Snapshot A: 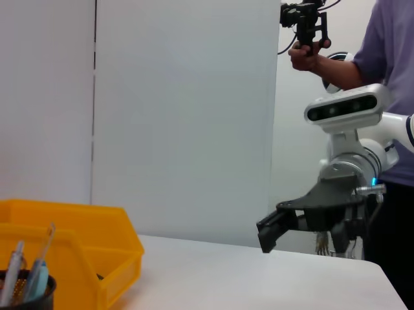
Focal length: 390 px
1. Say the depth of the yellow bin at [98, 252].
approx. 570 mm
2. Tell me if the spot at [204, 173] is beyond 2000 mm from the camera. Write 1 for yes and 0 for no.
0
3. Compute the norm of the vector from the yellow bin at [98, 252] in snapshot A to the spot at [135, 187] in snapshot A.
approx. 314 mm
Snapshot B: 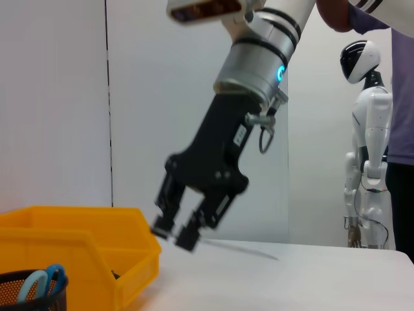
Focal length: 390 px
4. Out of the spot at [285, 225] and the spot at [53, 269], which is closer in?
the spot at [53, 269]
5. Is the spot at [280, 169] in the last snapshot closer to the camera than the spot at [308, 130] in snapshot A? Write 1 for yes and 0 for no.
1
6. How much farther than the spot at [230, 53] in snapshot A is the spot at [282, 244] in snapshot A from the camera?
approx. 1718 mm
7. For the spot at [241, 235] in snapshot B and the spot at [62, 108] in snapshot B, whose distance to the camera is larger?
the spot at [241, 235] in snapshot B
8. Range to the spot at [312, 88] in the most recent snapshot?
approx. 2442 mm
